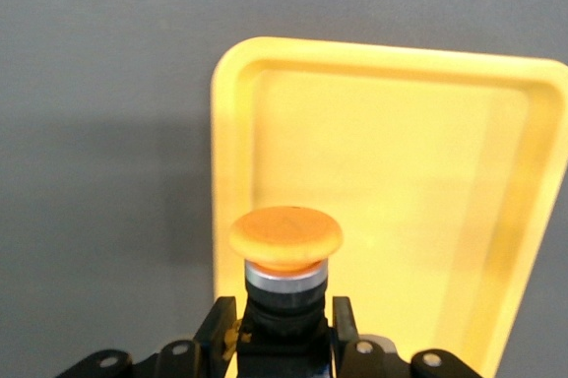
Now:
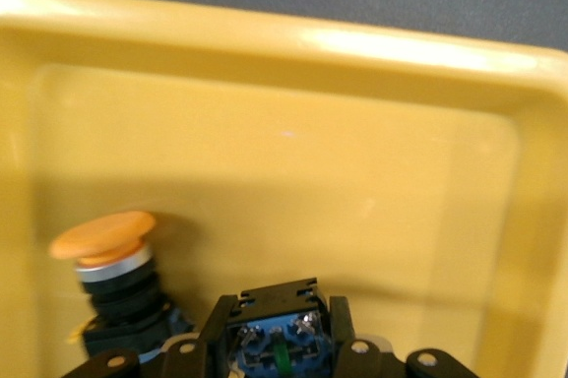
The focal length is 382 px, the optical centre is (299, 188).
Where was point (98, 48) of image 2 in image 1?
[298, 63]
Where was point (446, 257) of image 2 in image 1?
[481, 173]
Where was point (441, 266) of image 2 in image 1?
[477, 178]
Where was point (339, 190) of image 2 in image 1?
[421, 136]
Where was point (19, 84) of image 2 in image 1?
[250, 83]
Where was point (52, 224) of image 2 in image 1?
[259, 160]
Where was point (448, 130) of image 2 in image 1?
[487, 100]
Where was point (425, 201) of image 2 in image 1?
[471, 141]
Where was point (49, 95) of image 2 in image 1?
[261, 87]
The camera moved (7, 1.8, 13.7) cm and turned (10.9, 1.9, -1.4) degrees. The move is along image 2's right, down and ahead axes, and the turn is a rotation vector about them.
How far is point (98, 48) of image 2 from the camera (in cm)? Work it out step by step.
In image 1: (298, 63)
Lens distortion: small
Without the rotation = (298, 63) rotated by (-10.9, -1.9, 1.4) degrees = (288, 139)
Shift in x = 288 − 98 = 190 px
Pixels from centre = 288 − 299 = -11 px
Depth = (focal length × move right − pixels from centre × move ahead) ÷ shift = (382 × 7 − (-11) × 13.7) ÷ 190 = (2674 − (-150.7)) ÷ 190 = 2824.7 ÷ 190 = 14.9 cm
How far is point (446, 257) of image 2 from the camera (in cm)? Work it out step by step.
In image 1: (481, 173)
Lens distortion: small
Without the rotation = (481, 173) rotated by (-10.9, -1.9, 1.4) degrees = (467, 250)
Shift in x = 467 − 446 = 21 px
Pixels from centre = 467 − 299 = 168 px
Depth = (focal length × move right − pixels from centre × move ahead) ÷ shift = (382 × 7 − 168 × 13.7) ÷ 21 = (2674 − 2301.6) ÷ 21 = 372.4 ÷ 21 = 17.7 cm
